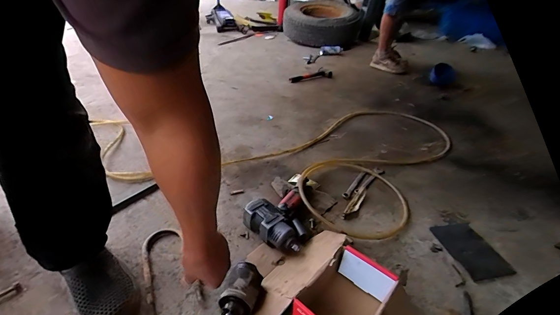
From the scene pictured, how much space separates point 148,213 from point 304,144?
62.7cm

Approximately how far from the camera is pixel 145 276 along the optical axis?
0.661 meters

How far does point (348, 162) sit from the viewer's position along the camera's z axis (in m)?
1.105

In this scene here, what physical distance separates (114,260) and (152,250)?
0.292ft

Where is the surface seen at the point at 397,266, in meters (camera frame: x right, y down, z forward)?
(0.297, 0.275, 0.746)

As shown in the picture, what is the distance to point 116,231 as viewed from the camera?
0.772m

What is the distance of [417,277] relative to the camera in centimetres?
72.2

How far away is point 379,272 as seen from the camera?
0.639 m

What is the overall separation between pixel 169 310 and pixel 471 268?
74.8 centimetres

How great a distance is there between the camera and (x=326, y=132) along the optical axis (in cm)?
131.2

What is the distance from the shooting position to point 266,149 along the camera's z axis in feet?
3.776

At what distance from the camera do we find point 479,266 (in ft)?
2.540

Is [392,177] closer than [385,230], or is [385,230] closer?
[385,230]

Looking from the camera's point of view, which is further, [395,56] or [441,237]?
[395,56]

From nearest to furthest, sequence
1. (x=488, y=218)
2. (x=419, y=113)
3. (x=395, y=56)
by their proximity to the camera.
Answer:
(x=488, y=218) < (x=419, y=113) < (x=395, y=56)

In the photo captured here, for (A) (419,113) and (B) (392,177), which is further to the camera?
(A) (419,113)

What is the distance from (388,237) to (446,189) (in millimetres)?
363

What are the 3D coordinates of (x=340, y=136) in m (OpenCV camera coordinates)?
(0.265, -0.093, 1.292)

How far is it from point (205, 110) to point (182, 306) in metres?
0.488

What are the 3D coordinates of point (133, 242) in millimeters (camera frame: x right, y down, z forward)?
(-366, 213, 740)

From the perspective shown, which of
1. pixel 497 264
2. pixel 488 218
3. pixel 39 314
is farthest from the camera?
pixel 488 218

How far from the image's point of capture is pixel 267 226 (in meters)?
0.739

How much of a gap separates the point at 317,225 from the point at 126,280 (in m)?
0.480
